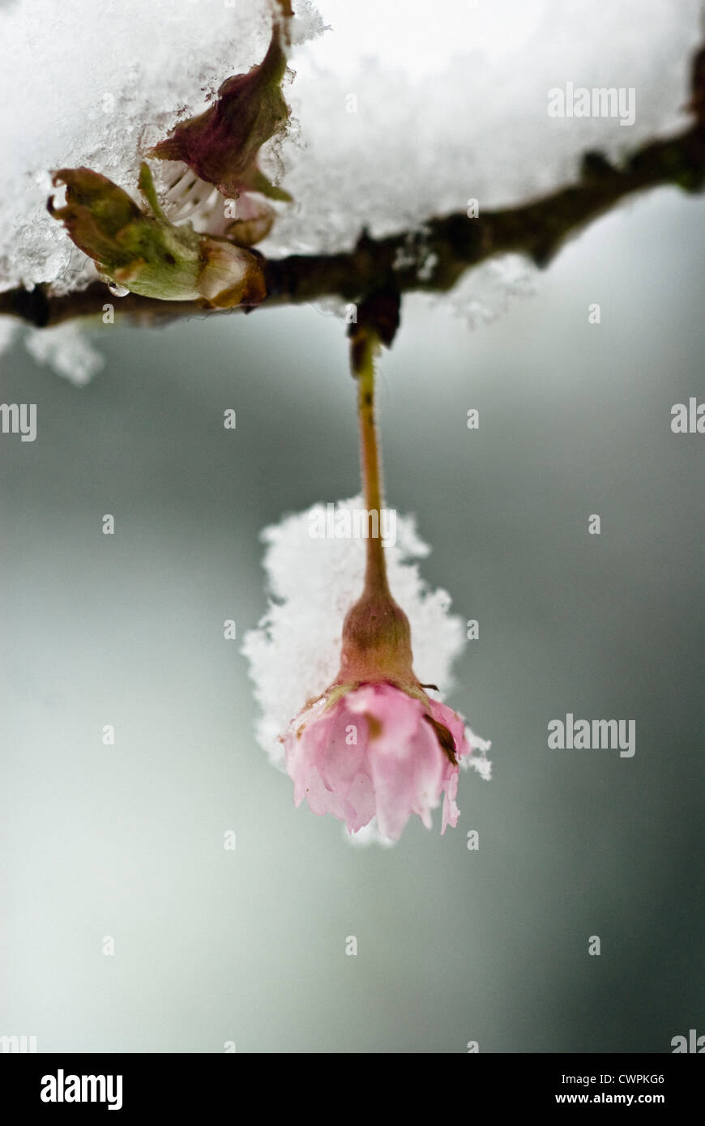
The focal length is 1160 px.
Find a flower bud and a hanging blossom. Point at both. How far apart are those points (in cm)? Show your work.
Flower bud: at (153, 245), depth ≈ 8.7 cm
Hanging blossom: at (374, 683), depth ≈ 9.6 cm
Difference across the image ≈ 3.7 cm
Depth difference = 9.6 - 8.7 = 0.9 cm
Distance = √(difference across the image² + depth difference²) = √(3.7² + 0.9²) = 3.8 cm
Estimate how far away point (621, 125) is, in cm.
13.0
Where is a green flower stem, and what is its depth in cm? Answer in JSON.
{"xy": [370, 452], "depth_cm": 10.3}
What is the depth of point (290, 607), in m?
0.119
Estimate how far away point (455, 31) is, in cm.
14.0
